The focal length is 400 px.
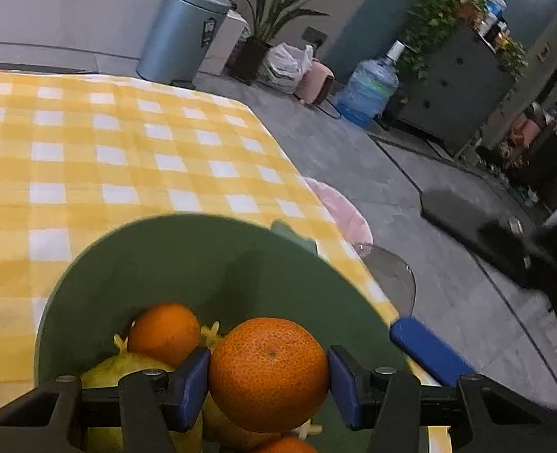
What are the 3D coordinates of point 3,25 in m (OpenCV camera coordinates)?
(-1.001, -0.772, 1.063)

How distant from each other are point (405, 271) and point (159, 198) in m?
0.51

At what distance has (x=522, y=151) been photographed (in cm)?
421.9

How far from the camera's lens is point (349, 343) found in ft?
0.76

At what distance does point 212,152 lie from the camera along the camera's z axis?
423 mm

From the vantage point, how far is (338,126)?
210.7 cm

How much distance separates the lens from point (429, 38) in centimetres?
220.1

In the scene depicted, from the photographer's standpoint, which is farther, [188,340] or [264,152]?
[264,152]

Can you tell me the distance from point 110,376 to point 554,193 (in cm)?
587.2

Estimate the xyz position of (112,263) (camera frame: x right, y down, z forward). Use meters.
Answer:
(-0.078, 0.017, 0.175)

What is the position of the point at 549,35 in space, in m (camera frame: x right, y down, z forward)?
(2.716, -1.990, 2.967)

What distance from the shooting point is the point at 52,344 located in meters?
0.13

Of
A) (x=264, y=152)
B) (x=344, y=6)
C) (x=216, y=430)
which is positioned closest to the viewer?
(x=216, y=430)

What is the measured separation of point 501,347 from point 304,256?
148.1 centimetres

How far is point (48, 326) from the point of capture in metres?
0.12

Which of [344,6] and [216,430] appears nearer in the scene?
[216,430]

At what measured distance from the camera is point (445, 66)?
7.728ft

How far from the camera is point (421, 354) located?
0.562 feet

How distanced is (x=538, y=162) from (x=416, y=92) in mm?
3186

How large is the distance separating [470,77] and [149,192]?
2877 mm

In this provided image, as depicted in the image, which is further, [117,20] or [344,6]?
[344,6]

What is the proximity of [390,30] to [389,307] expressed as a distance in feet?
7.92

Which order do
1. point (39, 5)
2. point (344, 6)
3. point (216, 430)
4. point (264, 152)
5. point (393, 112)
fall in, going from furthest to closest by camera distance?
point (393, 112)
point (344, 6)
point (39, 5)
point (264, 152)
point (216, 430)
